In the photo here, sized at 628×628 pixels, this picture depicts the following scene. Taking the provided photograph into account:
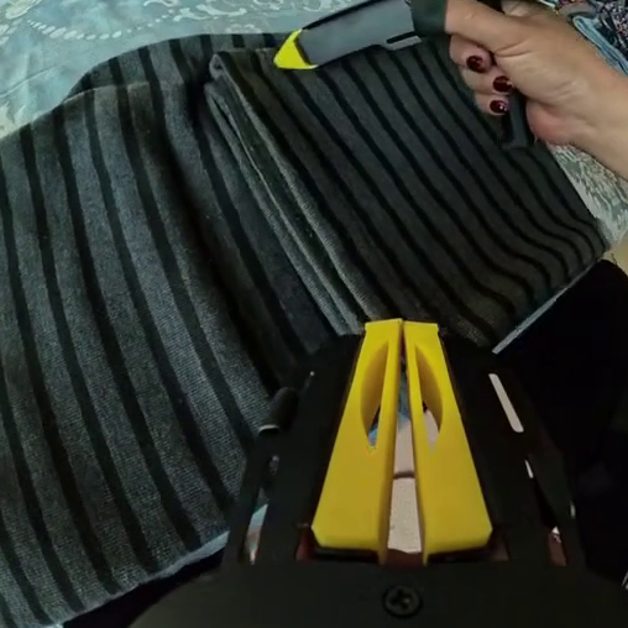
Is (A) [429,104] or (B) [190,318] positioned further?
(A) [429,104]

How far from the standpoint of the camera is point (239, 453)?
0.744 feet

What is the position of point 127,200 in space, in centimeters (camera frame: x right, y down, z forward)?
(-15.5, -9.1, 26.4)

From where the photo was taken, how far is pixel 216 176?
0.286 m

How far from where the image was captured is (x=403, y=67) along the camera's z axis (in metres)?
0.329

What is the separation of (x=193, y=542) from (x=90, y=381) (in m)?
0.130

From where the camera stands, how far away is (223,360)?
0.245m

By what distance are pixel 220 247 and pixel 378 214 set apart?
0.134 m

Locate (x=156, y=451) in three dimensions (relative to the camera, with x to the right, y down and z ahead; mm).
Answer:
(-112, 90, 220)

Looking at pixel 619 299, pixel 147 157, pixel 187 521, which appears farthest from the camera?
pixel 619 299

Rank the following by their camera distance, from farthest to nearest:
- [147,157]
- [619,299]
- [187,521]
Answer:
[619,299]
[147,157]
[187,521]

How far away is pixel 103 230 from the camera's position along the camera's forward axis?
0.849 ft

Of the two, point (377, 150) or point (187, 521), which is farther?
point (377, 150)

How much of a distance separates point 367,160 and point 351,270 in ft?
0.396

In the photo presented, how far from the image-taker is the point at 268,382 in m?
0.248

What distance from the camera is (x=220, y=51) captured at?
29.4 cm

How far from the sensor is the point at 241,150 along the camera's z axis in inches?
11.23

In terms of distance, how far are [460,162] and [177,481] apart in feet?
1.254

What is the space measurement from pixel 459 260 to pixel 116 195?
30.2 cm

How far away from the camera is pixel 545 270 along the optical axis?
29.6cm

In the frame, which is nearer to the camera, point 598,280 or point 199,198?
point 199,198

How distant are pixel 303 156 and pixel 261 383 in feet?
0.597

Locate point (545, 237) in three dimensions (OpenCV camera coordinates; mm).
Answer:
(242, -87, 312)
